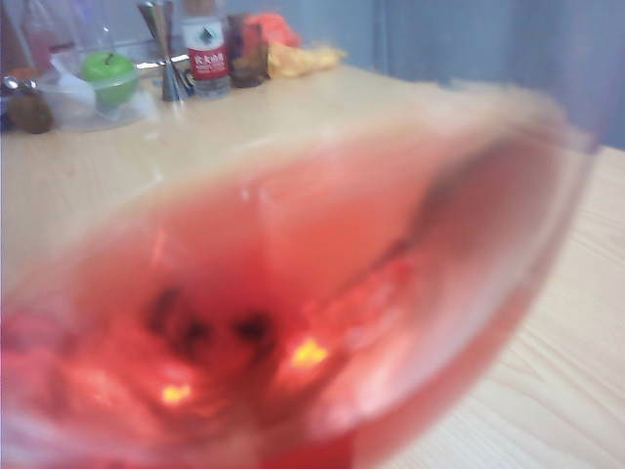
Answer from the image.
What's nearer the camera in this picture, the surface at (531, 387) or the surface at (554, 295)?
the surface at (531, 387)
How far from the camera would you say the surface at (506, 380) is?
26.7 cm
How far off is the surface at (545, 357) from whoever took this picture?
28.0 cm
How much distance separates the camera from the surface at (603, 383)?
26.0 cm
